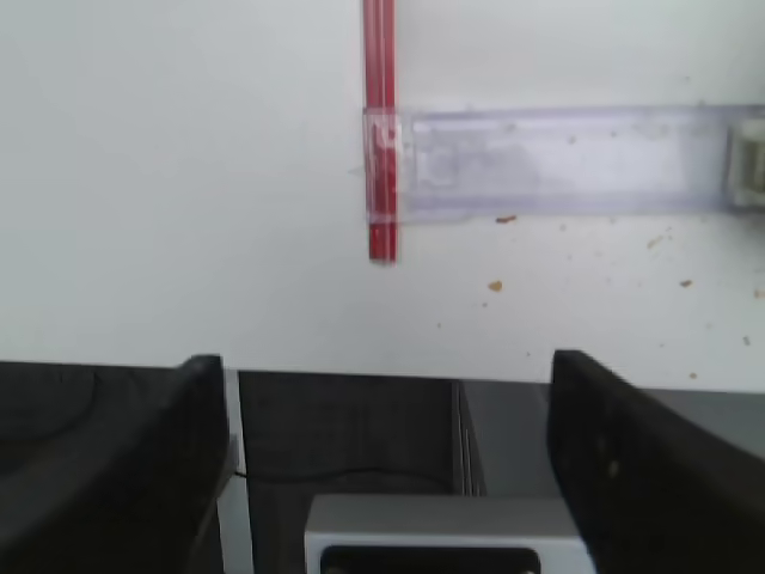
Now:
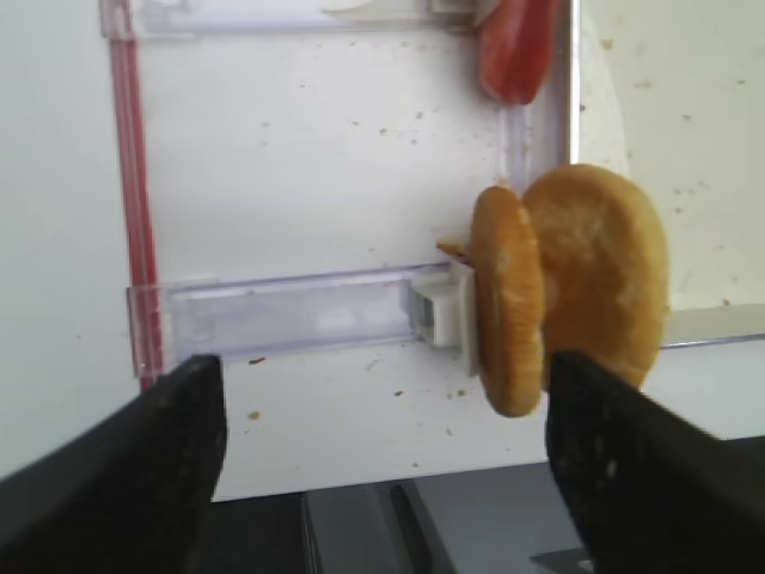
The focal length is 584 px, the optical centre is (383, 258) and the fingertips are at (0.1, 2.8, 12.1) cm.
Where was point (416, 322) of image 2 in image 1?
[737, 185]
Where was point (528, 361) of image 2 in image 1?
out of view
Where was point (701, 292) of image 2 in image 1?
out of view
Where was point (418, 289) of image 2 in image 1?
[756, 140]
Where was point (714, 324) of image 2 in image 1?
out of view
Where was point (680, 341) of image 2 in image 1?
out of view
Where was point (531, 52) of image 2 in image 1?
out of view
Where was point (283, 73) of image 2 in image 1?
out of view
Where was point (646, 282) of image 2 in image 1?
out of view
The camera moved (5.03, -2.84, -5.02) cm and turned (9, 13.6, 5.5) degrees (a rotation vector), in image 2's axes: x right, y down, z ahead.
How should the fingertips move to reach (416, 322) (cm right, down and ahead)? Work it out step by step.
In image 1: (737, 185)
Lens distortion: small
With the camera's turn undone = (737, 185) rotated by (-9, -13.6, -5.5) degrees = (563, 256)
Parallax in x = 563 - 416 = 147 px
Pixels from centre = 563 - 383 = 180 px
Depth = (focal length × move right - pixels from centre × move ahead) / parallax = (584 × 5.03 - 180 × (-5.02)) / 147 = (2937.52 - (-903.6)) / 147 = 3841.12 / 147 = 26.1 cm
Right of the camera = (x - centre x) × depth / focal length = (416 - 383) × 26.1 / 584 = 1.5 cm
Down from the camera = (y - centre y) × depth / focal length = (322 - 258) × 26.1 / 584 = 2.9 cm
Offset = (right, down, depth) - fingertips = (1.5, 2.9, 26.1) - (0.1, 2.8, 12.1) = (1.4, 0.1, 14.0) cm
Between the fingers? no
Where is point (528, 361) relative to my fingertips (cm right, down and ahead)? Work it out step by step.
In image 1: out of view, so can't triangulate
Depth by eye ≈ 18.7 cm
Right of the camera = (x - centre x) × depth / focal length = (528 - 383) × 18.7 / 584 = 4.6 cm
Down from the camera = (y - centre y) × depth / focal length = (361 - 258) × 18.7 / 584 = 3.3 cm
Offset = (right, down, depth) - fingertips = (4.6, 3.3, 18.7) - (0.1, 2.8, 12.1) = (4.5, 0.5, 6.6) cm
Between the fingers? no
